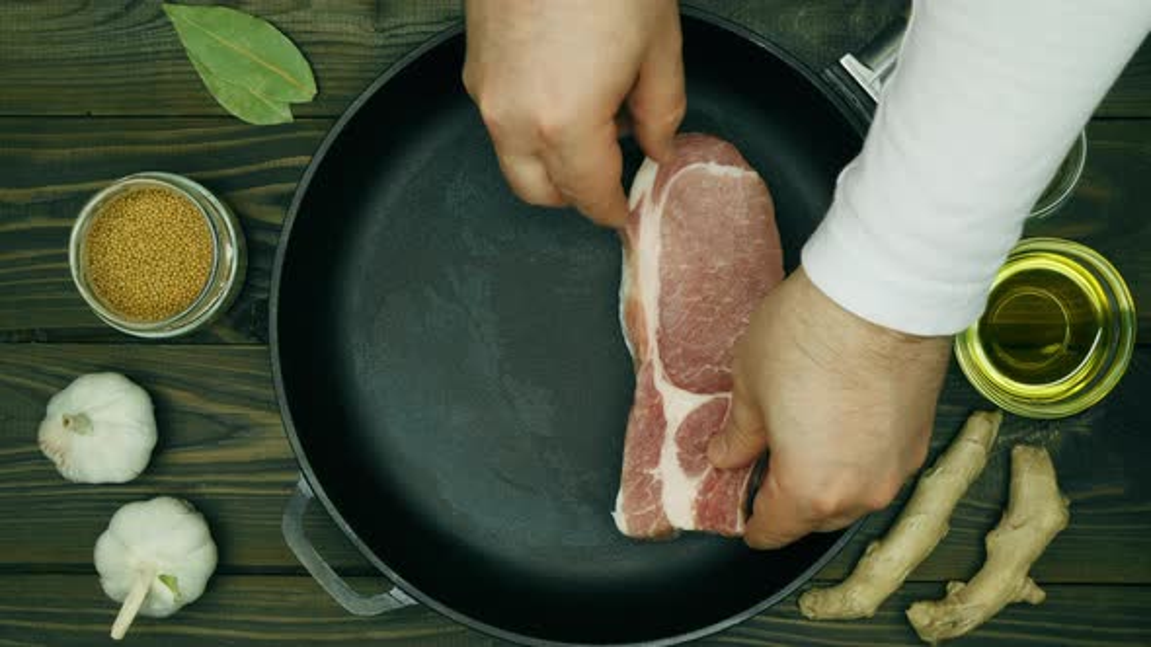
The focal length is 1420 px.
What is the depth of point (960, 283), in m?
0.442
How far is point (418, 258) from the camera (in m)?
0.624
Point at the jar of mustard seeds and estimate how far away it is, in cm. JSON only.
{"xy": [157, 256], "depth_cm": 60.7}
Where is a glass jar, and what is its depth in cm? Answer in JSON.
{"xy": [1050, 332], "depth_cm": 62.1}
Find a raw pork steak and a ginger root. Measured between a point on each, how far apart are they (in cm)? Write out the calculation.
Raw pork steak: pixel (689, 330), depth ~ 59.9 cm
Ginger root: pixel (910, 529), depth ~ 60.1 cm
Offset in the image plane ~ 12.6 cm
Depth offset = 60.1 - 59.9 = 0.2 cm
Straight-line distance = sqrt(offset in the image plane**2 + depth offset**2) = sqrt(12.6**2 + 0.2**2) = 12.6 cm
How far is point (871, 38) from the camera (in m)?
0.625
